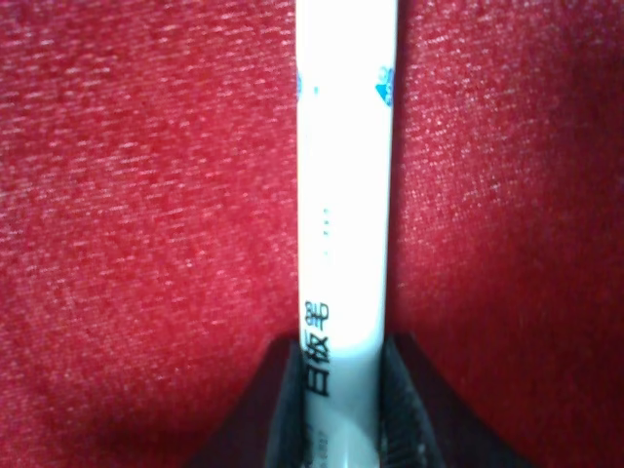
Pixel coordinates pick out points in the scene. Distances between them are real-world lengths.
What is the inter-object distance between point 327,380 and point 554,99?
0.064 m

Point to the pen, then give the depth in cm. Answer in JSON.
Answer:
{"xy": [346, 195], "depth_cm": 9.7}

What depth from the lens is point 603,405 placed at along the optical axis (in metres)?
0.114

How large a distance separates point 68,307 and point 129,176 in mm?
27

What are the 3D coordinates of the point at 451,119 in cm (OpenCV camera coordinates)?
(2.6, -2.0, 10.8)

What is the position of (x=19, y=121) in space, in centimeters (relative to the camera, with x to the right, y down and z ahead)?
(-5.3, -1.9, 10.8)

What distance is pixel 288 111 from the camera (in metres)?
0.108

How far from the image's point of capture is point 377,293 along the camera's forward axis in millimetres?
102

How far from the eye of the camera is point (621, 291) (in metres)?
0.113

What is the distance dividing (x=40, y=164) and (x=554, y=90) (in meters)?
0.094

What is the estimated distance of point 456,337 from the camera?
113mm

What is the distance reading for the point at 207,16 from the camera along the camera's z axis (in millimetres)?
105

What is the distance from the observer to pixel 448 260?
0.111 meters

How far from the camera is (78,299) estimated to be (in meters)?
0.112
